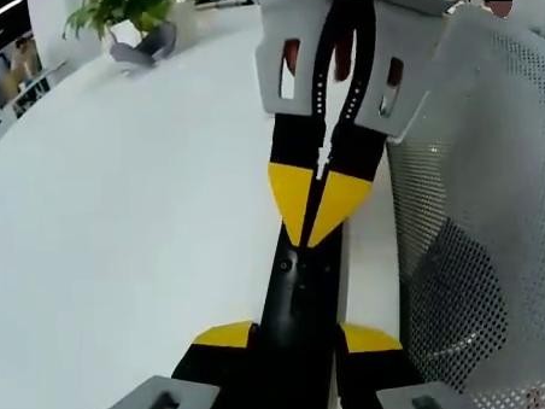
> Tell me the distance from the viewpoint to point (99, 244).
Its depth is about 177 millimetres.
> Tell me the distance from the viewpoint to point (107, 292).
Its depth is about 149 millimetres.
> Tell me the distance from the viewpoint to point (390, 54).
Its depth is about 90 millimetres.
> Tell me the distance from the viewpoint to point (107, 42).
Its depth is about 465 millimetres.
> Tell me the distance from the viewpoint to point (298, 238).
Its depth is about 145 millimetres.
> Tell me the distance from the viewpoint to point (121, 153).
Its depth is about 255 millimetres.
